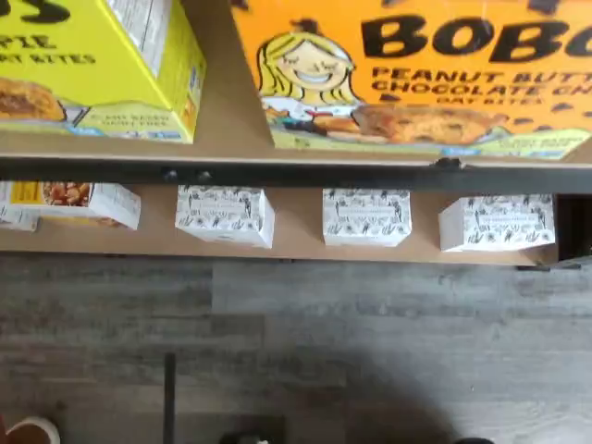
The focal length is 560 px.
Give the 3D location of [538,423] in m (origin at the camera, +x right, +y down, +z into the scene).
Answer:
(0.406, 0.330, 0.970)

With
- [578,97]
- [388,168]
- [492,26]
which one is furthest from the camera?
[388,168]

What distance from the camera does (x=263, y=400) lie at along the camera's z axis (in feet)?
3.285

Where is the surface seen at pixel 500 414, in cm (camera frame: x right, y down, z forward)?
(34.2, 31.7, 97.5)

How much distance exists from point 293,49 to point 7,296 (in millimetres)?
1037

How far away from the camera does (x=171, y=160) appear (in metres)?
0.316

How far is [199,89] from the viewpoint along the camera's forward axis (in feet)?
1.010

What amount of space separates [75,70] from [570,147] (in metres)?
0.230

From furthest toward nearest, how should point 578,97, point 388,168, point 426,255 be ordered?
point 426,255
point 388,168
point 578,97

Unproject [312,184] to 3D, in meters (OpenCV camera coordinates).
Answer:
(0.005, -0.031, 0.358)

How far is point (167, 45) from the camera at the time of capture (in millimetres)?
248

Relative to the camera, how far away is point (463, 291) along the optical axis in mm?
1005

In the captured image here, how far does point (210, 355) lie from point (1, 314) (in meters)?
0.402

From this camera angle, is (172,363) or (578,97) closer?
(578,97)

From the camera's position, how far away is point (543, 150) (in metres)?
0.279

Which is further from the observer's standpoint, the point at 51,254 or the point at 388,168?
the point at 51,254

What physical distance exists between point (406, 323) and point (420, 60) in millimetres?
856

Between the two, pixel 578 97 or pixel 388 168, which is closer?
pixel 578 97

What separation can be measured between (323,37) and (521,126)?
0.110m

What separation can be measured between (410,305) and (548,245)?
0.829ft

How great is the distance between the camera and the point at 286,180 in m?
0.352

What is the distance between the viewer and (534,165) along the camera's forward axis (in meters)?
0.304

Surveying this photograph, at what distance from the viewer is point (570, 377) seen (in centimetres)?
97.6
